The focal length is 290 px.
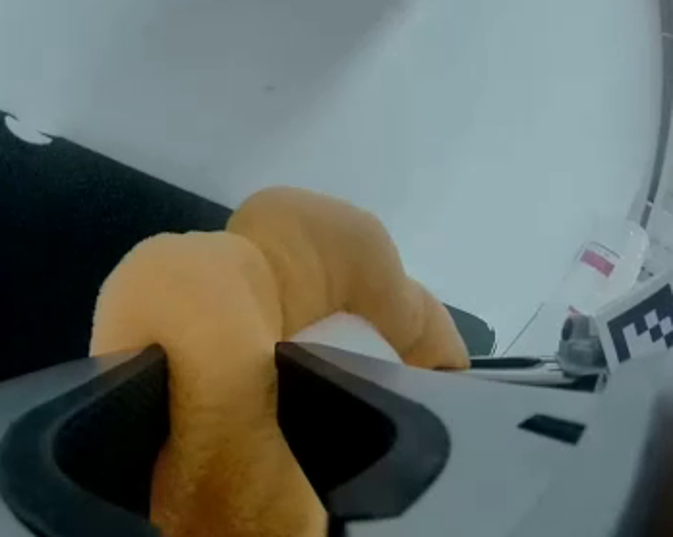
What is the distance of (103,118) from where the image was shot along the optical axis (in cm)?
17.1

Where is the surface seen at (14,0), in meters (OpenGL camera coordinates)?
(-0.230, 0.206, -0.069)

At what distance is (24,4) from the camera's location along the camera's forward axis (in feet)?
0.251

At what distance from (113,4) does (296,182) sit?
0.833 ft

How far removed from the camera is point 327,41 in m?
0.245

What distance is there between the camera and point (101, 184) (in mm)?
179

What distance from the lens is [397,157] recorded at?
378 mm

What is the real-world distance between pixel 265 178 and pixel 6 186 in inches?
9.67

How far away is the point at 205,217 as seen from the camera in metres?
0.257

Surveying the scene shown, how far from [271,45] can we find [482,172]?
42.3cm

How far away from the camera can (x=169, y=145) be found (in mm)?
218

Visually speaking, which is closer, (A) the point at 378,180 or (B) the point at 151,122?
(B) the point at 151,122

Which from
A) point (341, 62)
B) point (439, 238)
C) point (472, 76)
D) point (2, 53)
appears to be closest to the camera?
point (2, 53)

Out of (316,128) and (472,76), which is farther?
(472,76)

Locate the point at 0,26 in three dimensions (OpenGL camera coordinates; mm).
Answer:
(-246, 187, -73)

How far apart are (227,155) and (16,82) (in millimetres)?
211

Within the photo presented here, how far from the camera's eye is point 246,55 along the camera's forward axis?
0.211m

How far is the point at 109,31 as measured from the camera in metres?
0.134

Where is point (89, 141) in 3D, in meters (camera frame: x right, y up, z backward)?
(-0.207, 0.106, -0.174)

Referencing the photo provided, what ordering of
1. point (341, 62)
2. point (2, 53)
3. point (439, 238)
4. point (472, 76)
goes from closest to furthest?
1. point (2, 53)
2. point (341, 62)
3. point (472, 76)
4. point (439, 238)

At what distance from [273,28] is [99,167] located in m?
0.208

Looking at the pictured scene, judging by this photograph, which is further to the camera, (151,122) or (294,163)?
(294,163)

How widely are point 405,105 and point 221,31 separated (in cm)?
23.6
